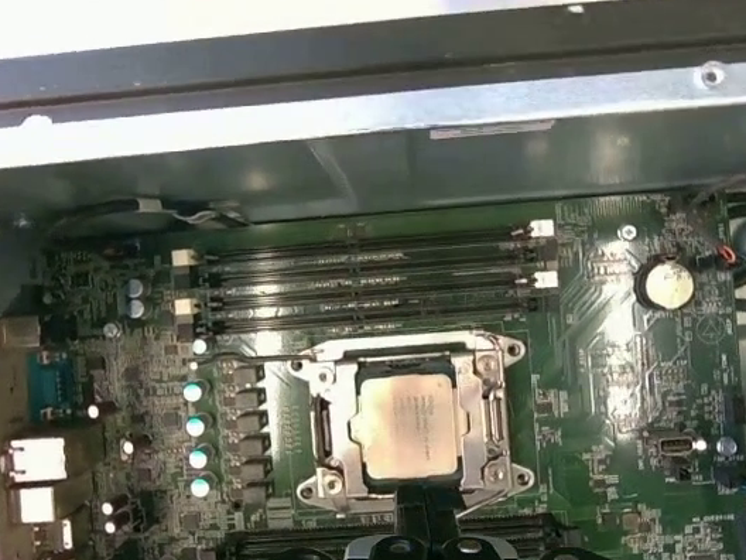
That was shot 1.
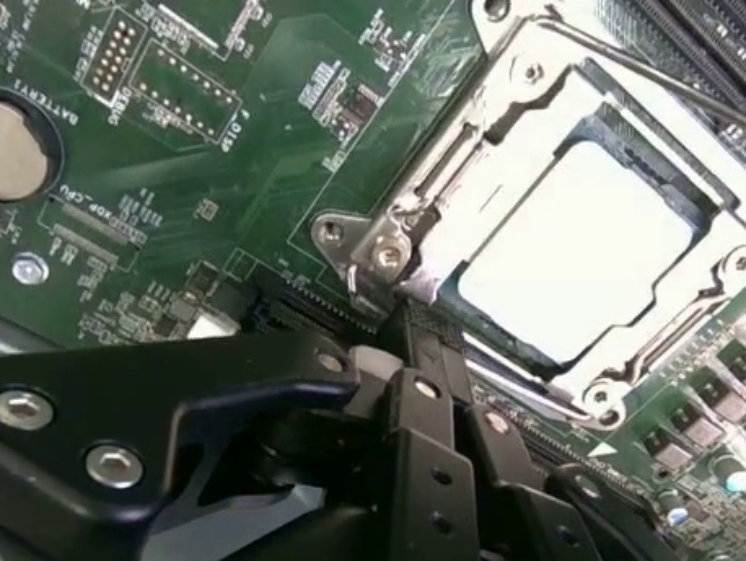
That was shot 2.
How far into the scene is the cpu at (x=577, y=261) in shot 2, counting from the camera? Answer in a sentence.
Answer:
Along the camera's viewing axis, the cpu at (x=577, y=261) in shot 2 is 147 mm out.
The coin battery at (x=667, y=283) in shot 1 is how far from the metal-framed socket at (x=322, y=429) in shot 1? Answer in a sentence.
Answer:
The distance of the metal-framed socket at (x=322, y=429) in shot 1 from the coin battery at (x=667, y=283) in shot 1 is about 159 mm.
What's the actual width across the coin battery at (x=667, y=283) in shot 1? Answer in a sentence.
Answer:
In reality, the coin battery at (x=667, y=283) in shot 1 is 24 mm wide.
